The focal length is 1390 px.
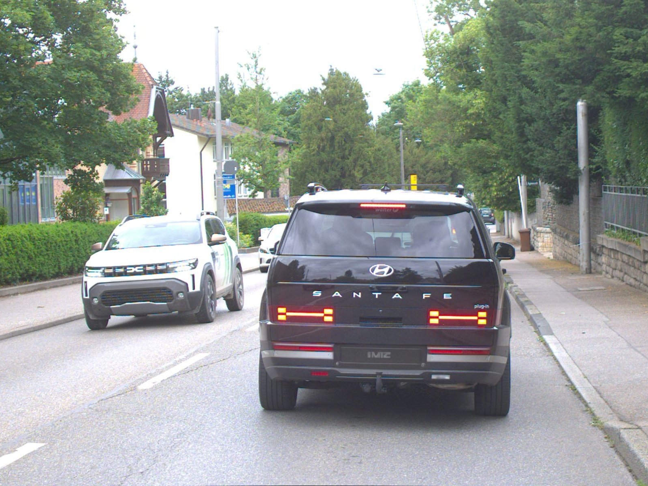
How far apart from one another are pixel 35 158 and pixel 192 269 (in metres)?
20.8

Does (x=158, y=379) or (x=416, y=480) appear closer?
(x=416, y=480)

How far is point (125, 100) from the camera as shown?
38.9 metres

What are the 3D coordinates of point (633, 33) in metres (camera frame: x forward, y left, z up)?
(20.13, -4.47, 3.02)

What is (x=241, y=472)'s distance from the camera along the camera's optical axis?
838 cm

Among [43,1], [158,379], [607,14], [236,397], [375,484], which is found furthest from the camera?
[43,1]

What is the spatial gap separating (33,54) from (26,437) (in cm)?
2604

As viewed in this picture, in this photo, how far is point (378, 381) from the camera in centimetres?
945

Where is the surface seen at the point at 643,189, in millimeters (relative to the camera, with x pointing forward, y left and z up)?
(26887, -6167, 1033)

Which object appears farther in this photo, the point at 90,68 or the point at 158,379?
the point at 90,68

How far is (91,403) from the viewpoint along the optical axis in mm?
11296

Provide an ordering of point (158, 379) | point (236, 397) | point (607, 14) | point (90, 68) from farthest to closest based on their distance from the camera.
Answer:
point (90, 68) → point (607, 14) → point (158, 379) → point (236, 397)

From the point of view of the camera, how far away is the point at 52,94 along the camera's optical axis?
35835 mm

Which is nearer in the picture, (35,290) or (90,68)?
(35,290)

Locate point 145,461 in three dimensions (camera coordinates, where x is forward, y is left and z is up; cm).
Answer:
(873, 113, -137)

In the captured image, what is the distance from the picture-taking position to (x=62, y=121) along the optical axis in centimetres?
3698

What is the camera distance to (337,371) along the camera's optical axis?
31.2 ft

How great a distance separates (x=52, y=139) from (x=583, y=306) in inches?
749

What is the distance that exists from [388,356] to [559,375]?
466 centimetres

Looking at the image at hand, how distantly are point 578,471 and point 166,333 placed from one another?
10793 millimetres

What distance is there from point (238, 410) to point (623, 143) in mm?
18616

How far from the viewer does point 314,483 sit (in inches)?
315

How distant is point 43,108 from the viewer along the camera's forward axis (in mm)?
35222
